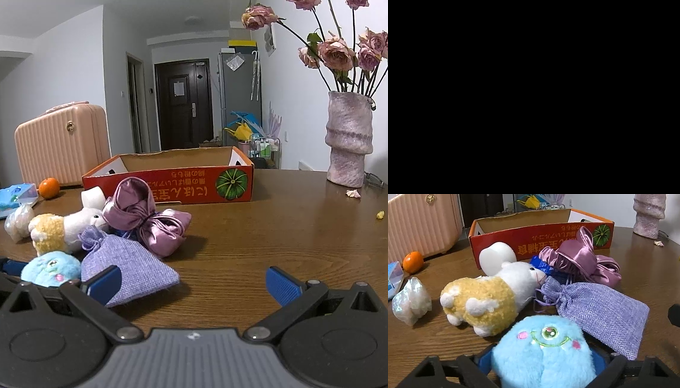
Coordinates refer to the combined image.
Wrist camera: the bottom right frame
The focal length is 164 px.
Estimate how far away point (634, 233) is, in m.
0.523
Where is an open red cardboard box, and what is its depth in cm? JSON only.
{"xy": [543, 234], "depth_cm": 29.8}
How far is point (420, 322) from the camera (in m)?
0.197
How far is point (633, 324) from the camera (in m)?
0.142
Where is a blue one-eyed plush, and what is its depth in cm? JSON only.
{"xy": [543, 357], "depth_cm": 11.5}
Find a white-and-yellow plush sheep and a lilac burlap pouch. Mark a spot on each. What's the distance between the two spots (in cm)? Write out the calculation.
White-and-yellow plush sheep: at (491, 295), depth ≈ 14.6 cm
Lilac burlap pouch: at (600, 317), depth ≈ 14.5 cm
Difference across the image ≈ 10.3 cm
Depth difference = 14.6 - 14.5 = 0.1 cm
Straight-line distance = √(difference across the image² + depth difference²) = √(10.3² + 0.1²) = 10.3 cm
